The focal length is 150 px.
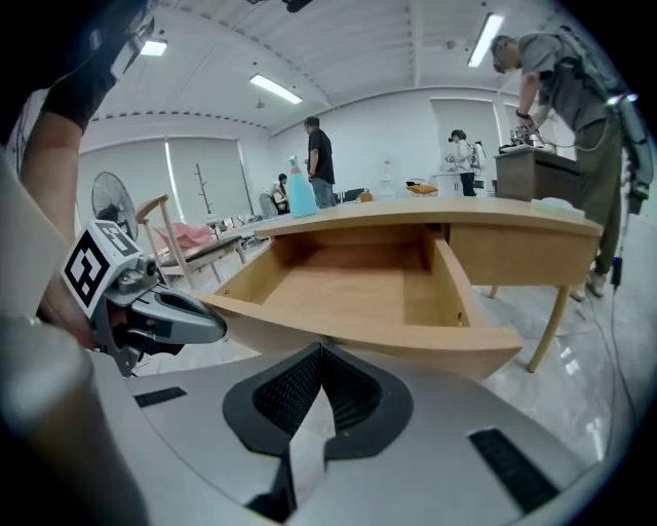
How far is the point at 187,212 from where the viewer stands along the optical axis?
209.9 centimetres

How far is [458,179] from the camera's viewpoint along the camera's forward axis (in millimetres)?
1960

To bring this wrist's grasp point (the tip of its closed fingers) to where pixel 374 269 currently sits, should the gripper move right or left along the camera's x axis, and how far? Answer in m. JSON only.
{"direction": "right", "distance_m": 0.093}

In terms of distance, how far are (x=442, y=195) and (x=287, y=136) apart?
369.3 cm

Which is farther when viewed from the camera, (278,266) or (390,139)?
(390,139)

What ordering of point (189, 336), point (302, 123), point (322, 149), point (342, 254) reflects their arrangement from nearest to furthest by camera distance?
1. point (189, 336)
2. point (342, 254)
3. point (322, 149)
4. point (302, 123)

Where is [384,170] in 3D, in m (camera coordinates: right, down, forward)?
(1.121, -1.886, 2.641)

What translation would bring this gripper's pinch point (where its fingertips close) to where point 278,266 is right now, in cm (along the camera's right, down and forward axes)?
(-10.7, -5.2, 24.9)

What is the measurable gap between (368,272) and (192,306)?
0.289 meters

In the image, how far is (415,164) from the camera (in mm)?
2482

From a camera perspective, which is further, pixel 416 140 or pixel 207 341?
pixel 416 140

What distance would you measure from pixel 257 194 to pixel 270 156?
114.9 cm

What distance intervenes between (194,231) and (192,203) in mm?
843

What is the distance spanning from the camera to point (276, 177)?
3607 mm

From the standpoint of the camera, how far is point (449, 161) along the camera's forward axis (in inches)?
85.44

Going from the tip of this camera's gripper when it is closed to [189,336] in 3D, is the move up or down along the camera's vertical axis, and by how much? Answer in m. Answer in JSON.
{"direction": "down", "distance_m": 0.034}

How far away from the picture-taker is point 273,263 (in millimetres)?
344

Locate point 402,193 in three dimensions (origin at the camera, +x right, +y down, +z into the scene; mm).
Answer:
(1560, -1498, 2829)

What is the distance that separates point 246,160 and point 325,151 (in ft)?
8.100

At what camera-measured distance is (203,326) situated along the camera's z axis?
0.161 m

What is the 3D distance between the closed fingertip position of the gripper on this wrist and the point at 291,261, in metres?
0.300

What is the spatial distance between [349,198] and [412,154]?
5.273ft

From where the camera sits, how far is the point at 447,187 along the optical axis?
2116 millimetres

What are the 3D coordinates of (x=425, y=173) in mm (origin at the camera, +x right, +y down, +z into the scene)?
(1934, -1835, 2472)

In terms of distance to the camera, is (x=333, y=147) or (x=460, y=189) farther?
(x=333, y=147)

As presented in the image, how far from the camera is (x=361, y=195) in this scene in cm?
275.7

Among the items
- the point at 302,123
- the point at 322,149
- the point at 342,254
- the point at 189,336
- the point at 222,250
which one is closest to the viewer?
the point at 189,336
